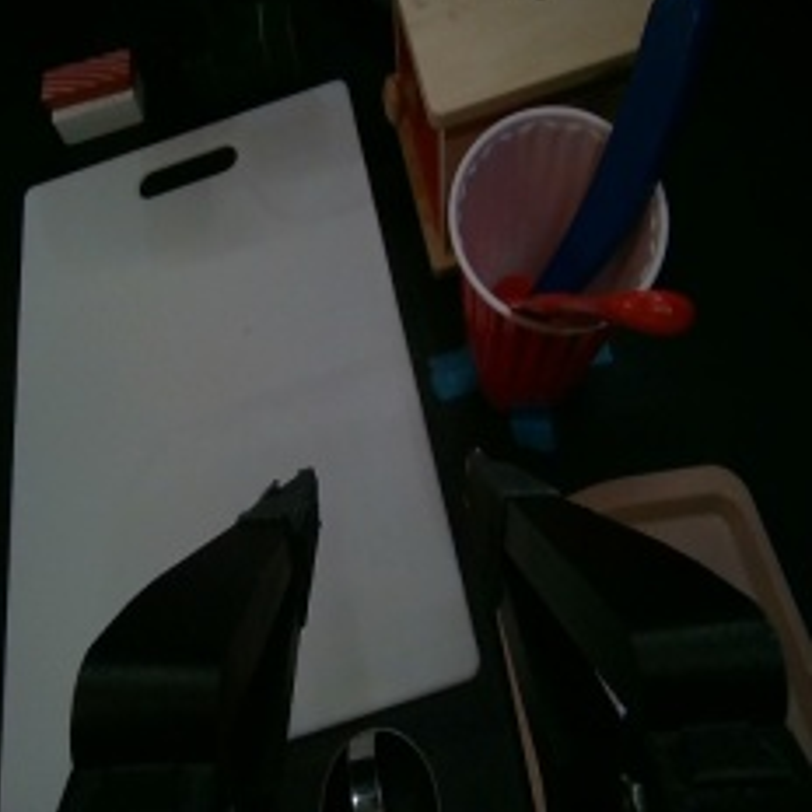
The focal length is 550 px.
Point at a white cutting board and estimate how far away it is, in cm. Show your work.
Position in the image: (197, 348)
Edge pixels: (17, 494), (419, 400)
Size in pixels = sqrt((419 - 17)**2 + (494 - 400)**2) = 413 px
Physical size ~ 26.4 cm
Distance from the camera = focal length * physical size / size in pixels = 550 * 26.4 / 413 = 35.2 cm
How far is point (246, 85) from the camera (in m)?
0.457
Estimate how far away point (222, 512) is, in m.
0.334
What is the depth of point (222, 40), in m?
0.481
